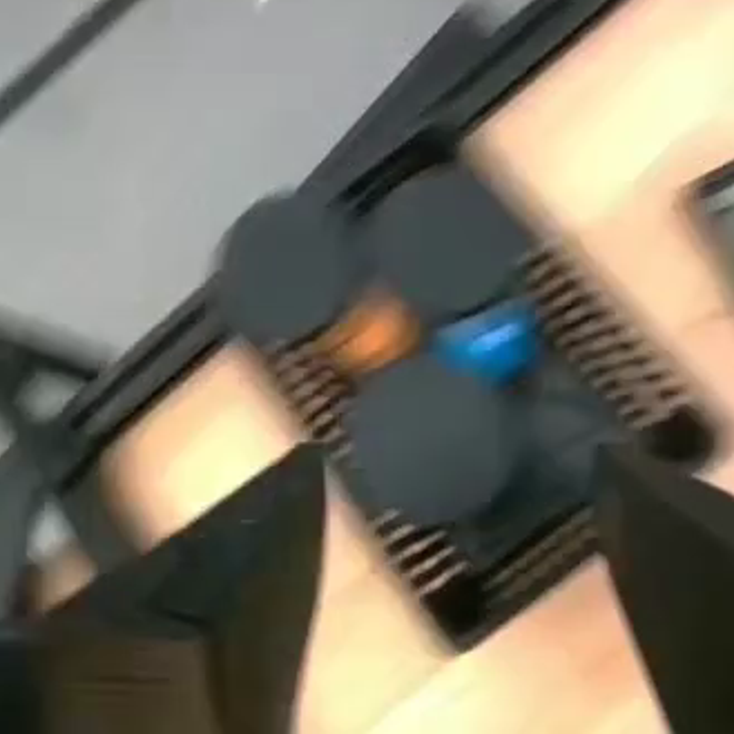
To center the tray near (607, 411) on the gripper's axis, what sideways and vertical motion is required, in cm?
right by 5.9, down by 4.5
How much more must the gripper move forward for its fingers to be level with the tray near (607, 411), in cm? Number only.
11.2
